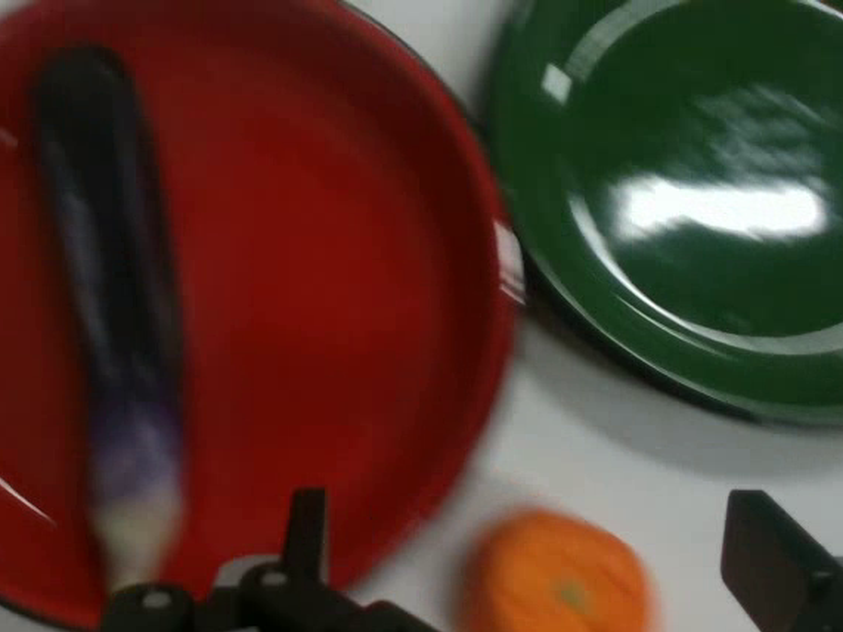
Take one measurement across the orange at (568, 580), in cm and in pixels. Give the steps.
True size ≈ 6.4 cm
Endpoints: (460, 583), (649, 578)
Size in the image = √((649 - 460)² + (583 - 578)²) = 189 px
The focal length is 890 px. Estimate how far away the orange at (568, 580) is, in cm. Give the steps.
Distance from the camera = focal length × true size / size in the image = 890 × 6.4 / 189 = 30.1 cm
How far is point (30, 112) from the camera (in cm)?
32.8
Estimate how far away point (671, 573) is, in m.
0.322
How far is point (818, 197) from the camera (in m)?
0.352
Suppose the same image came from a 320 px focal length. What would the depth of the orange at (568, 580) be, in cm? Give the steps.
Distance from the camera = focal length × true size / size in the image = 320 × 6.4 / 189 = 10.8 cm
